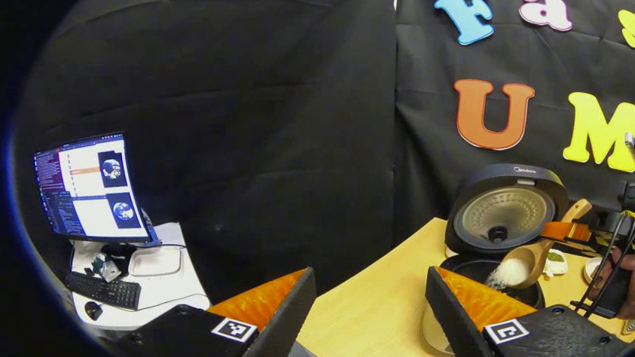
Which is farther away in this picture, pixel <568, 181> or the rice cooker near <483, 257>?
Pixel <568, 181>
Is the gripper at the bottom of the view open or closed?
The gripper is open.
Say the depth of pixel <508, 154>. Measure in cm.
65.0cm
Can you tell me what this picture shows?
A gripper's jaws reach over a wooden table with an open rice cooker and a wooden scoop of white grains, while a monitor and keyboard sit on a white desk to the left in front of a black curtain.
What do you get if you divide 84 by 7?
12
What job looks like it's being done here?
Scooping rice into or out of a cooker
